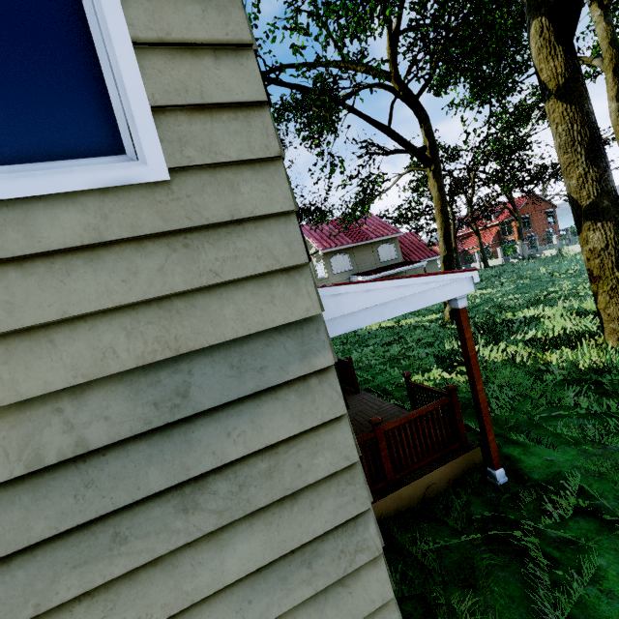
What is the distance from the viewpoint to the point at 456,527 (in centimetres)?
406

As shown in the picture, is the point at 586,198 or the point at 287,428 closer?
the point at 287,428

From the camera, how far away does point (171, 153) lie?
1274mm

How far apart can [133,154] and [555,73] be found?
30.4ft

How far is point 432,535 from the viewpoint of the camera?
4.04 meters

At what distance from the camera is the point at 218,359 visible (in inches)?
52.4

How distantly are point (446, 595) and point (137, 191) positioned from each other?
15.1 ft

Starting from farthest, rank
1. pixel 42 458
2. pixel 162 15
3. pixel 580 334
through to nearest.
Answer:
1. pixel 580 334
2. pixel 162 15
3. pixel 42 458

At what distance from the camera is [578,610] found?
113 inches

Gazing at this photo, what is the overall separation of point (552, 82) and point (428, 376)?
767 cm

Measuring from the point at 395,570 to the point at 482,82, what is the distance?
784 inches

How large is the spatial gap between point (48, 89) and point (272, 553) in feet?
6.95

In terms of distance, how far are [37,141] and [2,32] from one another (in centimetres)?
40

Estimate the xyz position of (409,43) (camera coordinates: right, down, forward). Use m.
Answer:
(3.65, -9.71, 11.28)

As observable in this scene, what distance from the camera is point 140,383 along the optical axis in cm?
123

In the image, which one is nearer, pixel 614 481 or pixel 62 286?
pixel 62 286

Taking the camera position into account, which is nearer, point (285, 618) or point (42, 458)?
point (42, 458)

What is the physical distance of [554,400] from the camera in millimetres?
6207

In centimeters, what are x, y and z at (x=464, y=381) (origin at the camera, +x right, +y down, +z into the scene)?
(421, 195, 839)

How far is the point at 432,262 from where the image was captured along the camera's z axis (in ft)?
107

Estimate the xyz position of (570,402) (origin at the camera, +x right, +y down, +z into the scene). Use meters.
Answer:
(5.12, 1.83, 6.08)

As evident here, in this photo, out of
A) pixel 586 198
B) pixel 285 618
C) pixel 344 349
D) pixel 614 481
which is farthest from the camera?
pixel 344 349

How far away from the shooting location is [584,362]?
24.6ft
